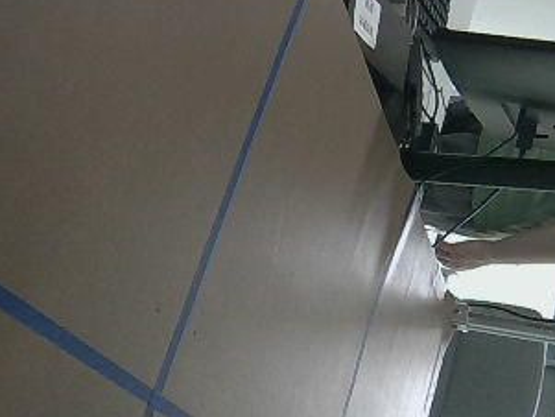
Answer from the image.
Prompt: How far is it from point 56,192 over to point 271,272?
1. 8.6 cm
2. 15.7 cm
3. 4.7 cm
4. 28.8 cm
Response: 4

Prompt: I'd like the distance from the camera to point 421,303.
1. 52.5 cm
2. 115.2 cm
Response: 2

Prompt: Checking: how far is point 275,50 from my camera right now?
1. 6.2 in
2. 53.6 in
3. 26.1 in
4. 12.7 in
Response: 3

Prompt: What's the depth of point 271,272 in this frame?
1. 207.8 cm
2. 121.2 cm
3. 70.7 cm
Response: 3

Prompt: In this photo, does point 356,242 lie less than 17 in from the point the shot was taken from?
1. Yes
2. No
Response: 2

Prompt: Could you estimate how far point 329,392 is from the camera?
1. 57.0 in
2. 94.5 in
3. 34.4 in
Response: 3

